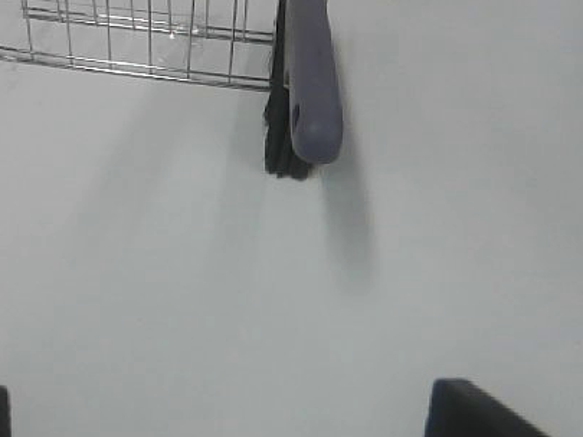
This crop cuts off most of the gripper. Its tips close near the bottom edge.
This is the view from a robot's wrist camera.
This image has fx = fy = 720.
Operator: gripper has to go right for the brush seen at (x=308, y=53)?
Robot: yes
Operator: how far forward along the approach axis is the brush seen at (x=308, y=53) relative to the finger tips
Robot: 0.363 m
